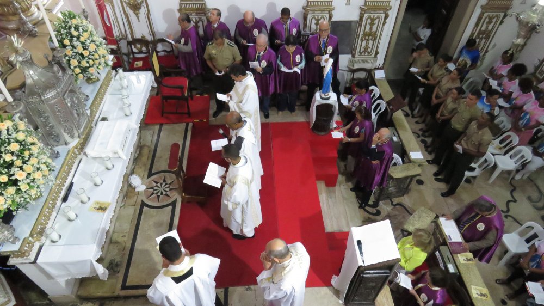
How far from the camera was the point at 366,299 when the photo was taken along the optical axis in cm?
400

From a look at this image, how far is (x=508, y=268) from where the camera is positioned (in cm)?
523

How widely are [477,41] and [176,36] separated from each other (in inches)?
259

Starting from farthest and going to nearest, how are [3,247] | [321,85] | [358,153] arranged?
[321,85], [358,153], [3,247]

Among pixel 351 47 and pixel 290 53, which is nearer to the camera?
pixel 290 53

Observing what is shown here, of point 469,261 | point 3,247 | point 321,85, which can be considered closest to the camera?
point 3,247

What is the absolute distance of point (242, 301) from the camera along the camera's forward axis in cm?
423

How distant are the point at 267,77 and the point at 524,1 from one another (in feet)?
18.2

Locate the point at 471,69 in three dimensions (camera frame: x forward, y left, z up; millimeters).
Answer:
(7492, -4409, 1841)

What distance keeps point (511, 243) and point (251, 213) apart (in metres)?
3.90

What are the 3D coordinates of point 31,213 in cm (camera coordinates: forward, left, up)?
(348, 247, -62)

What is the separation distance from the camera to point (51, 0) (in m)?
5.66

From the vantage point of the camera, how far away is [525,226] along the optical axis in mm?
4891

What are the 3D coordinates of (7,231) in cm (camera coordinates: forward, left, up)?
(320, 249, -74)

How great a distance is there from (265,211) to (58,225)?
2.65 metres

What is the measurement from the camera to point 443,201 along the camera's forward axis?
242 inches

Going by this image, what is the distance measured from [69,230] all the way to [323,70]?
192 inches

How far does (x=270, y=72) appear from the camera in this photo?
6.21m

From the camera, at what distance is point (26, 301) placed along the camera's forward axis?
169 inches

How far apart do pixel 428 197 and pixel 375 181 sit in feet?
5.20

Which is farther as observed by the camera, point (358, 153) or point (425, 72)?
point (425, 72)

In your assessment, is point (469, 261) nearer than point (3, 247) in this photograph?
No

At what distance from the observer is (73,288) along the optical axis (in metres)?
4.20
